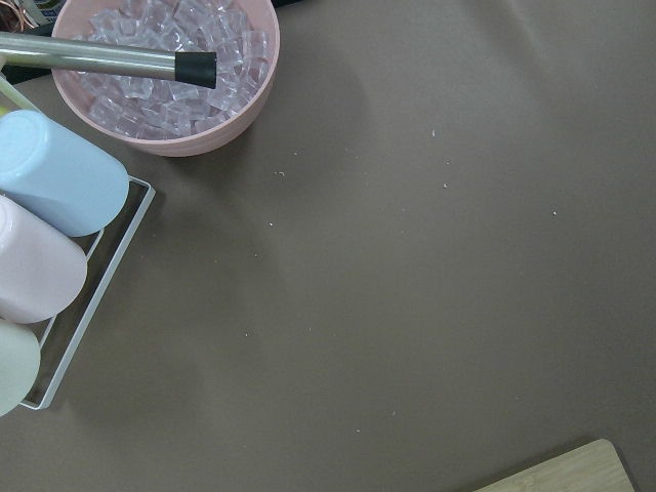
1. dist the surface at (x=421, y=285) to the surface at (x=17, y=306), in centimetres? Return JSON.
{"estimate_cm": 33.6}
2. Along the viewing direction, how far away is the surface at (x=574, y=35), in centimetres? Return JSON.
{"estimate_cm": 53.8}
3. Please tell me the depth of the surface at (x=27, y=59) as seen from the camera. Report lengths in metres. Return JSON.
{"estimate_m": 0.391}
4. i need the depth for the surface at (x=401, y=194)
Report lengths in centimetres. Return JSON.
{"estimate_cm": 48.7}
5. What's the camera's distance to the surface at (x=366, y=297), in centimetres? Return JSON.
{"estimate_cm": 46.0}
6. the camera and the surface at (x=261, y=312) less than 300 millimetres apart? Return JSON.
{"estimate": false}
